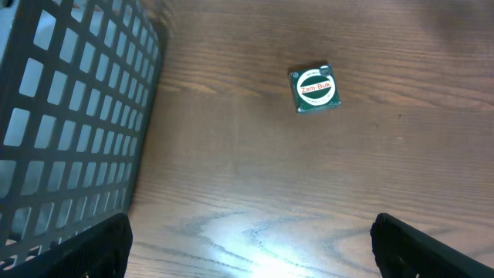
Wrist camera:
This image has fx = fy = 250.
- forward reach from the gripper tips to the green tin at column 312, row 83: 30.3 centimeters.
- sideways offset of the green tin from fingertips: Right 9.5 centimeters.
